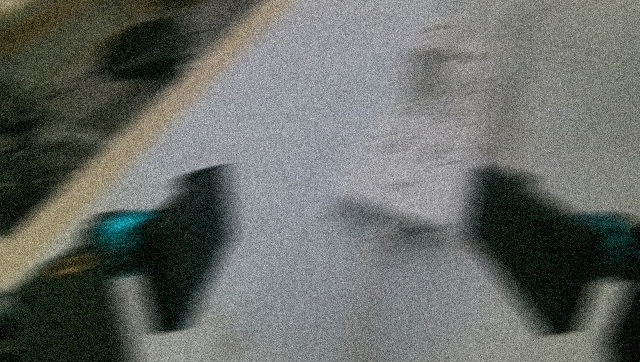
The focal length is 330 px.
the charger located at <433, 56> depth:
26.2 cm.
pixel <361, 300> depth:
21.5 cm.
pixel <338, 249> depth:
25.2 cm.
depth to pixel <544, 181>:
25.2 cm.
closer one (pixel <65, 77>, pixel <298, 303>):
Pixel <298, 303>.
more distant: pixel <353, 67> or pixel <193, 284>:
Pixel <353, 67>.
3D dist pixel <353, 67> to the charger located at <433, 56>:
14.2 cm.
